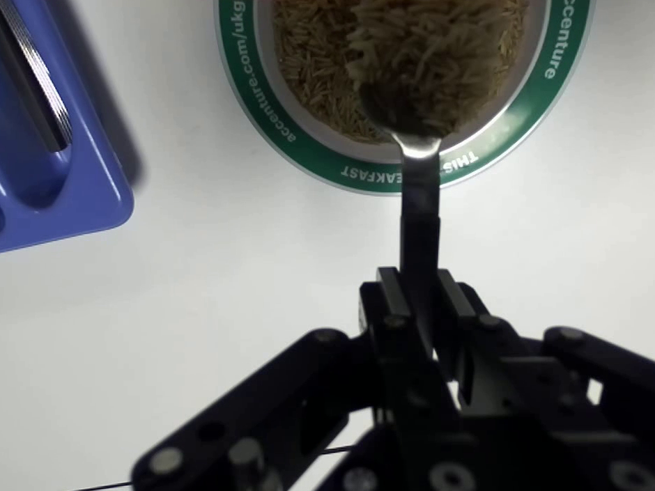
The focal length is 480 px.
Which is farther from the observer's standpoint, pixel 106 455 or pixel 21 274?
pixel 106 455

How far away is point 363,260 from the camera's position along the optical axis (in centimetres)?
32.5

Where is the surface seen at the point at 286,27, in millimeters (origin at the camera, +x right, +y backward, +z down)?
(-19, -227, -104)

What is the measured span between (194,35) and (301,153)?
98mm

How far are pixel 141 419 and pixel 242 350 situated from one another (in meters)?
0.127

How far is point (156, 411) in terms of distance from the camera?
40.7cm

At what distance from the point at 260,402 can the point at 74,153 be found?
22.0 centimetres

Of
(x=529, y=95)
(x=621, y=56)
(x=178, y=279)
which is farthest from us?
(x=178, y=279)

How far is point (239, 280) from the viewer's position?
34.1 centimetres

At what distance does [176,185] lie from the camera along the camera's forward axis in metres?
0.312

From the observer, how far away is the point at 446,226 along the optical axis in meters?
0.309

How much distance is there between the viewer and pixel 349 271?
12.99 inches

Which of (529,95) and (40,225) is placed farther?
(40,225)

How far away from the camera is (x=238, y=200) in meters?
0.313

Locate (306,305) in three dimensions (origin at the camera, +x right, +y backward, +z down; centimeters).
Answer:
(-1.5, -34.5, 4.3)

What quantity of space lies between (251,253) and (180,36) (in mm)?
141

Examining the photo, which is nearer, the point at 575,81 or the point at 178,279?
the point at 575,81

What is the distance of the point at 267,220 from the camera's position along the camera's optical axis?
12.51 inches

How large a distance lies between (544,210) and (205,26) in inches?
9.03

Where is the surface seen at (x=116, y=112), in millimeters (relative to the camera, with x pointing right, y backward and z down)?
(-130, -293, -82)

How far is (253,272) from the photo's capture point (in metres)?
0.337

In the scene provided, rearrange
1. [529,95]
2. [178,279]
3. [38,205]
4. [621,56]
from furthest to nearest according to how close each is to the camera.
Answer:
1. [178,279]
2. [38,205]
3. [621,56]
4. [529,95]

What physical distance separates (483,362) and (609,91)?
8.79 inches
